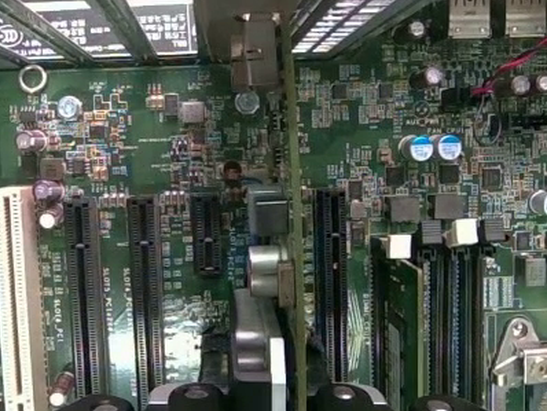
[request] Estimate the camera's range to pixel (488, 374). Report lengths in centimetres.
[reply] 19.9 cm
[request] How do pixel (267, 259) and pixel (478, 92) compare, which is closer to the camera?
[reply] pixel (267, 259)
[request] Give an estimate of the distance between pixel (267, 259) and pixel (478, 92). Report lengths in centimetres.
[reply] 9.0 cm
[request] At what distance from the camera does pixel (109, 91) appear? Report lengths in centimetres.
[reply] 17.2 cm
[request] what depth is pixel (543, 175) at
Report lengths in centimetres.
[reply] 19.3 cm
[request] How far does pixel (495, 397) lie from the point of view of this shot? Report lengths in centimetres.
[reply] 19.9 cm
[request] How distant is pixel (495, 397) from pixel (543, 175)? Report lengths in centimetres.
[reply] 8.0 cm
